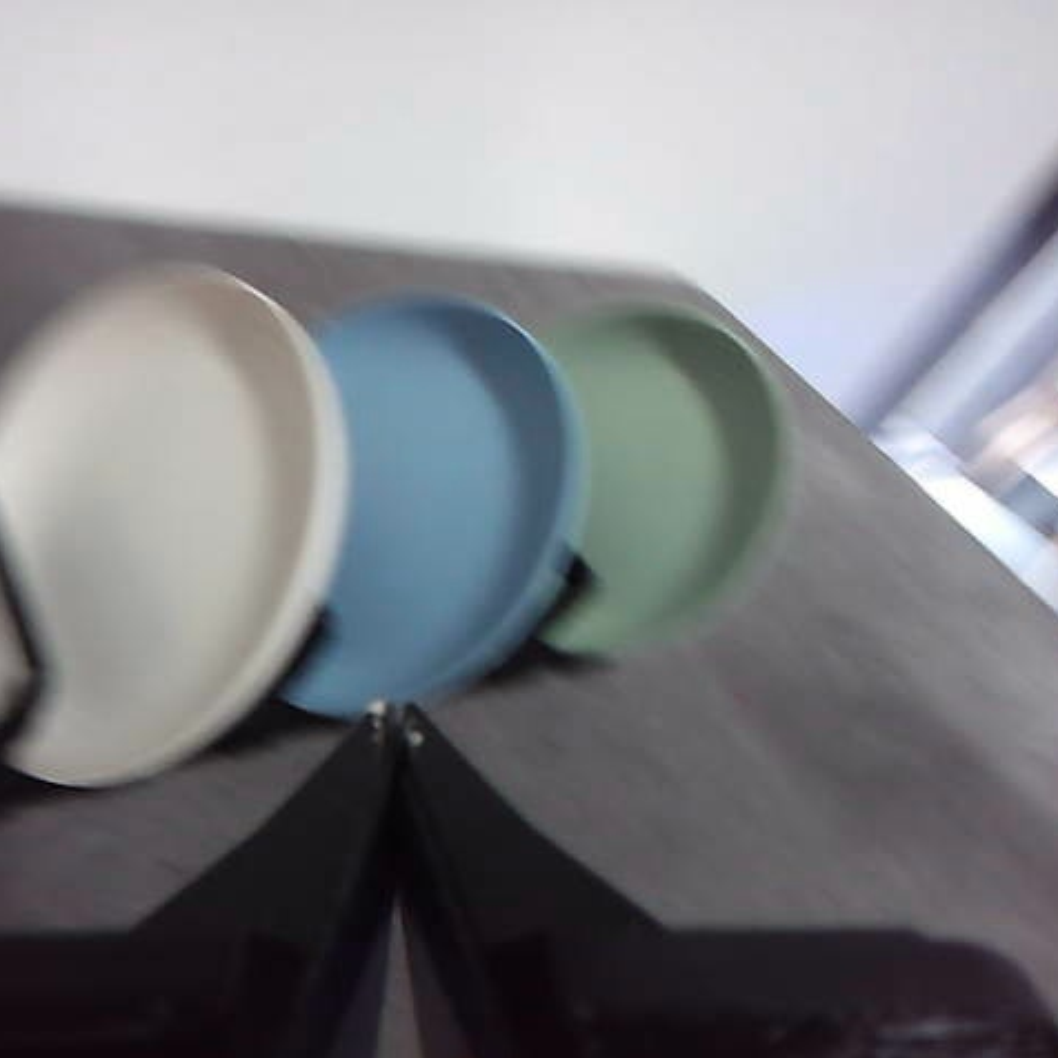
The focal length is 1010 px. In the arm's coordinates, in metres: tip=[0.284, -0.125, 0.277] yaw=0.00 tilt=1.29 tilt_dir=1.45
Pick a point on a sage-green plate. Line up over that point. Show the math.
Sage-green plate: at (676, 398)
Spot straight below the gripper: below the image
Gap right in the image: about 0.203 m
Gap up in the image: about 0.383 m
Image right, in the arm's axes = (cos(yaw), sin(yaw)) = (cos(0.00), sin(0.00)) = (1.000, 0.000)
Image up, in the arm's axes = (-sin(yaw), cos(yaw)) = (0.000, 1.000)
Move = gap right * image right + gap up * image up = 0.203 * (1.000, 0.000) + 0.383 * (0.000, 1.000) = (0.203, 0.383) m
Target = tip + move = (0.284, -0.125) + (0.203, 0.383) = (0.487, 0.258) m
Length of the move = sqrt(0.203^2 + 0.383^2) = 0.433 m
Lined up before moving (within 0.02 m)? 0.433 >= 0.02, so no
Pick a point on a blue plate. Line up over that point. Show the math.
Blue plate: at (463, 423)
Spot straight below the gripper: below the image
Gap right in the image: about 0.079 m
Gap up in the image: about 0.300 m
Image right, in the arm's axes = (cos(yaw), sin(yaw)) = (cos(0.00), sin(0.00)) = (1.000, 0.000)
Image up, in the arm's axes = (-sin(yaw), cos(yaw)) = (0.000, 1.000)
Move = gap right * image right + gap up * image up = 0.079 * (1.000, 0.000) + 0.300 * (0.000, 1.000) = (0.079, 0.300) m
Target = tip + move = (0.284, -0.125) + (0.079, 0.300) = (0.363, 0.175) m
Length of the move = sqrt(0.079^2 + 0.300^2) = 0.310 m
Lined up before moving (within 0.02 m)? 0.310 >= 0.02, so no
